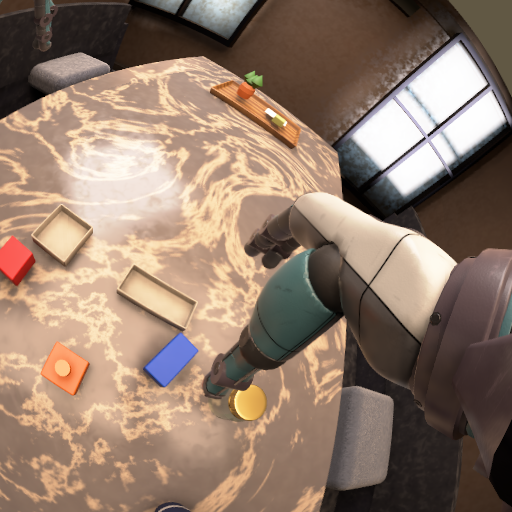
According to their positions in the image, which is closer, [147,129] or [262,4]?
[147,129]

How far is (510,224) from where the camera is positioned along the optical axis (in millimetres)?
1129

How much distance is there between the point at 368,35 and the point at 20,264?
2.463m

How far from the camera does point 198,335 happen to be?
423 mm

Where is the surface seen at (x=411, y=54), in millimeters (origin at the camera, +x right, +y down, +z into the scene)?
(1322, -1713, 1224)

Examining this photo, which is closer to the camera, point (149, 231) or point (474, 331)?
point (474, 331)

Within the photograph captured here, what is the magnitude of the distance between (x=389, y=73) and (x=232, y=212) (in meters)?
2.062

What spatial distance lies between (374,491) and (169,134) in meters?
1.631

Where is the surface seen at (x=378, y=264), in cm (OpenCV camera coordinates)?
(4.2, 0.3, 7.6)

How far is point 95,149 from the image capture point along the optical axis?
46.6cm

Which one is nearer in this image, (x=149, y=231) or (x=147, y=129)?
(x=149, y=231)

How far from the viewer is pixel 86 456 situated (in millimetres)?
205

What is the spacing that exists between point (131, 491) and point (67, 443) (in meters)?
0.124

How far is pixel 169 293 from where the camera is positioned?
0.427 meters

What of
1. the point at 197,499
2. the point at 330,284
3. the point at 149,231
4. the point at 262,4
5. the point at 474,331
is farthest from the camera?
the point at 262,4

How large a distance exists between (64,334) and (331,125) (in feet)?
7.827

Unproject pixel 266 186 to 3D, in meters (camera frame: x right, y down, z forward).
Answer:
(0.035, -0.234, 0.789)

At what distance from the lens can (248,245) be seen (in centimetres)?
24.6

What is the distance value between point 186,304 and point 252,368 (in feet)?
1.089

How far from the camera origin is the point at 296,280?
9.9 centimetres

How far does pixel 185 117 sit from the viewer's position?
2.411ft

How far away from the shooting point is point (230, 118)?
2.982ft

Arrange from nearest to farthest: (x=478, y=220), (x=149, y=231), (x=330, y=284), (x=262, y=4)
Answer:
1. (x=330, y=284)
2. (x=149, y=231)
3. (x=262, y=4)
4. (x=478, y=220)
